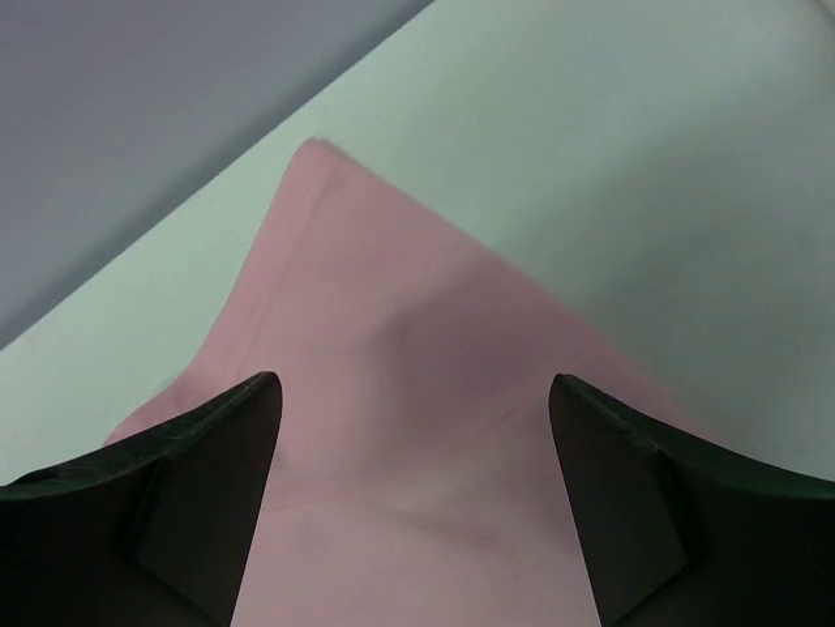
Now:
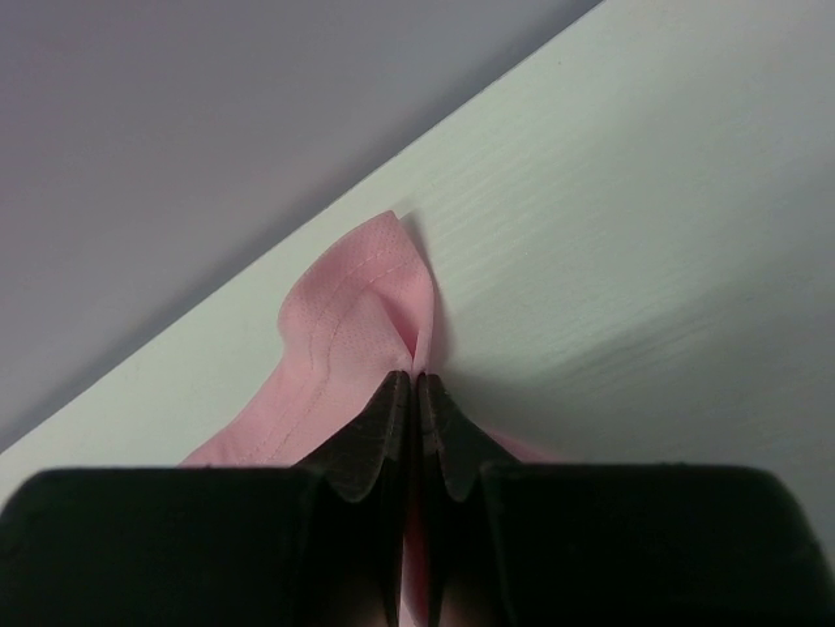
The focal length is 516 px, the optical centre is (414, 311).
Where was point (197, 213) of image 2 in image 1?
[115, 182]
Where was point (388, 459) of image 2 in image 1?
on the gripper
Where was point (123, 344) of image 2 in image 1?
[26, 319]
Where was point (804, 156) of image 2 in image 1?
[556, 117]
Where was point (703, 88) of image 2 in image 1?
[498, 75]
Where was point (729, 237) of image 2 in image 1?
[522, 169]
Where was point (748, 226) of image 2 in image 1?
[531, 161]
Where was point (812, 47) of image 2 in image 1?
[554, 51]
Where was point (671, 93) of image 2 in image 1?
[480, 78]
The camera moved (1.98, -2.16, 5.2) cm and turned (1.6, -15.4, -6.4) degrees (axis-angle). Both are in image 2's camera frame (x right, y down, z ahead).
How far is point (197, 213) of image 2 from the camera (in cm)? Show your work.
Match in image 1: (115, 182)
Lens distortion: small
With the camera's turn undone = (115, 182) rotated by (-1.6, 15.4, 6.4) degrees = (293, 188)
Parallax in x = 293 - 197 = 96 px
Pixels from centre = 293 - 414 = -121 px
Depth = (focal length · move right - pixels from centre · move ahead) / parallax = (516 · 1.98 - (-121) · 5.2) / 96 = (1021.68 - (-629.2)) / 96 = 1650.88 / 96 = 17.2 cm
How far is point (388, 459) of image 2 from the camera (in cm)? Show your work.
Match in image 1: it moves with the camera, so can't triangulate
Depth ≈ 8.6 cm
